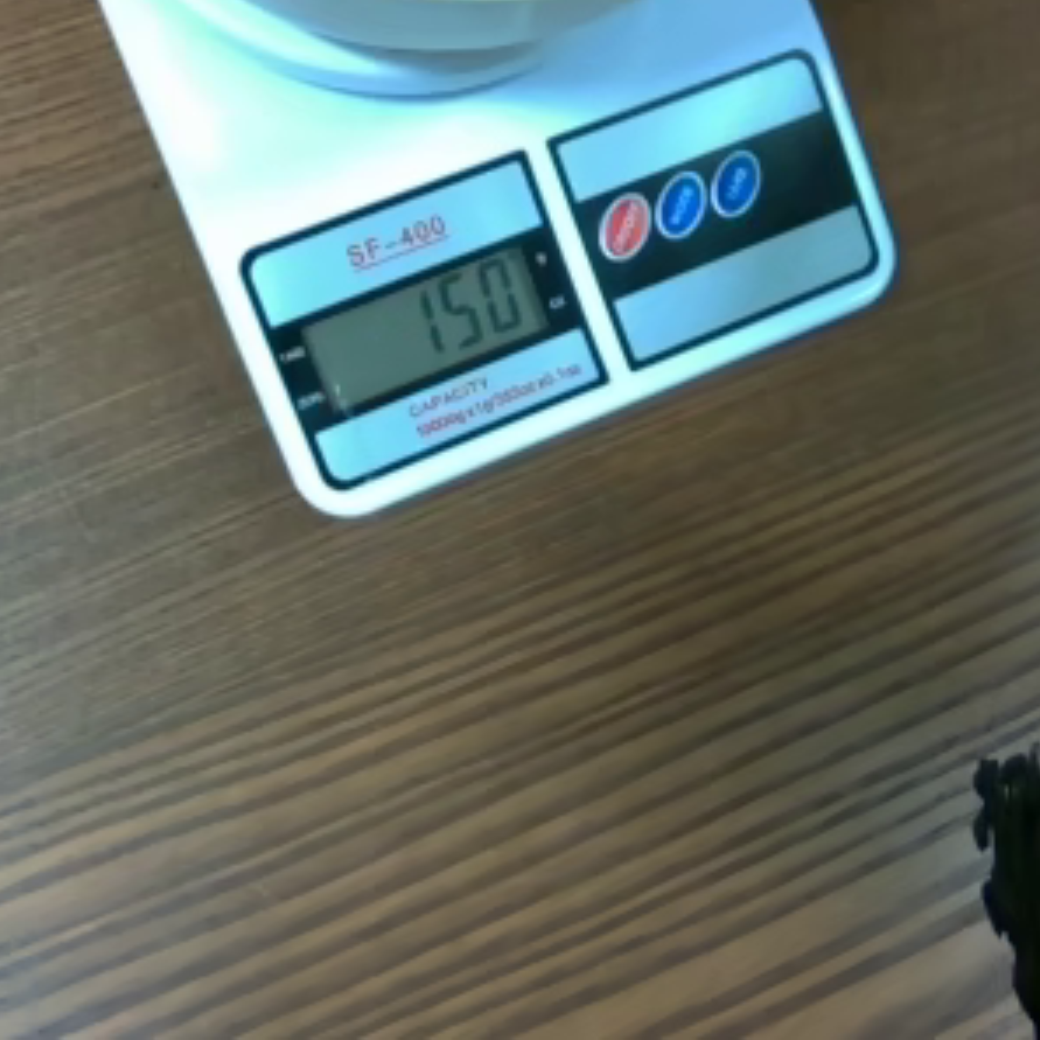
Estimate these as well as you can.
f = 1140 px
**Question:** Is the width of the display larger than 50 millimetres?
**Answer:** no

**Question:** How do I get the display at (x=453, y=316) to the location of the scale at (x=512, y=232)? Answer in camera directions: left/right, up/down, forward/back. I need it in millimeters.
**Answer:** 13 millimetres right; 19 millimetres up; 2 millimetres forward

